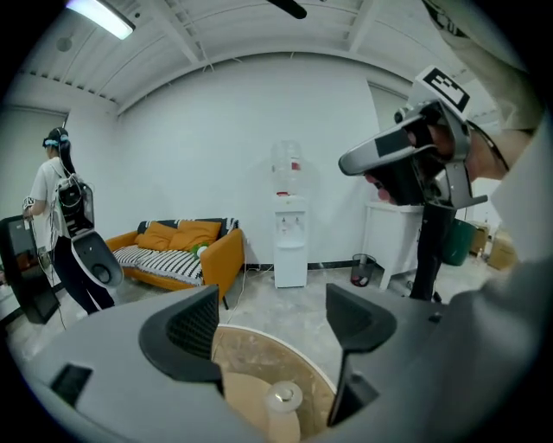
Measured in 3D, the distance from the spot at <377, 207> to the orange sofa @ <187, 246> is 2.01 meters.
The range offset of the spot at <181, 180> beyond the spot at <276, 152> is 0.35 meters.
The distance from the spot at <181, 180> to the spot at <276, 182> is 1.24 meters.
The distance from the spot at <361, 272> to the spot at <189, 234> is 1.88 meters.
The camera is separated from the orange sofa @ <187, 246> by 1.18 meters.
In this image, the depth of the spot at <361, 272> is roughly 1.20 meters.
Out of the spot at <276, 182> and the spot at <201, 179>, closest to the camera is the spot at <276, 182>.
